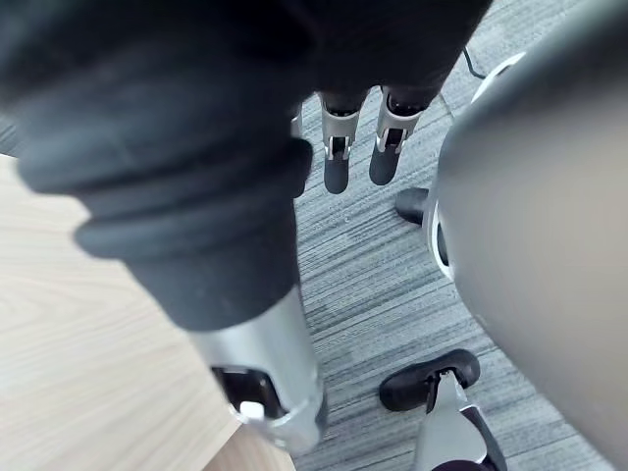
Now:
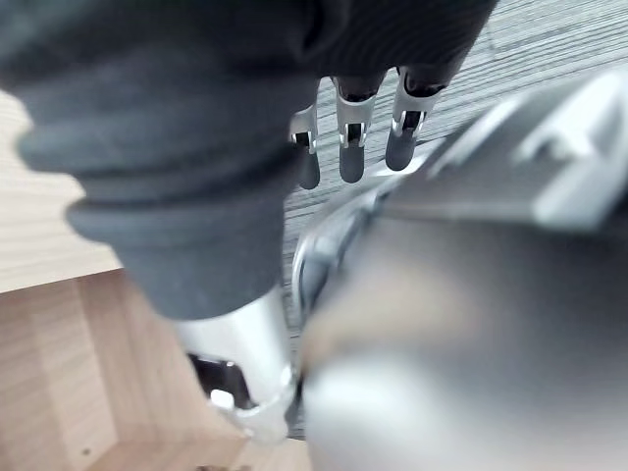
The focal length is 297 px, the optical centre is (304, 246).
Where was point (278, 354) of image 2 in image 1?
on the gripper
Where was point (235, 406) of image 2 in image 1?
on the gripper
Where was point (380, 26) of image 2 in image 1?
on the gripper
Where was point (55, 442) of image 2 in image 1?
out of view
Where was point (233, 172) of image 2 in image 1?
on the gripper
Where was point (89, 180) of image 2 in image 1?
on the gripper
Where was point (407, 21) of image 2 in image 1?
on the gripper
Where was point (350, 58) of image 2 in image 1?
on the gripper
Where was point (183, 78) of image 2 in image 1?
on the gripper
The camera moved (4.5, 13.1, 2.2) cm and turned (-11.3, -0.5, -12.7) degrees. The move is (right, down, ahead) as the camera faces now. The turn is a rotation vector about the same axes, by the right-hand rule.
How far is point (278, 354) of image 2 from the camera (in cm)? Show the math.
Match in image 1: it moves with the camera, so can't triangulate
Depth by eye ~ 6.7 cm
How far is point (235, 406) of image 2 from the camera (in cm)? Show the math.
Match in image 1: it moves with the camera, so can't triangulate
Depth by eye ~ 6.8 cm
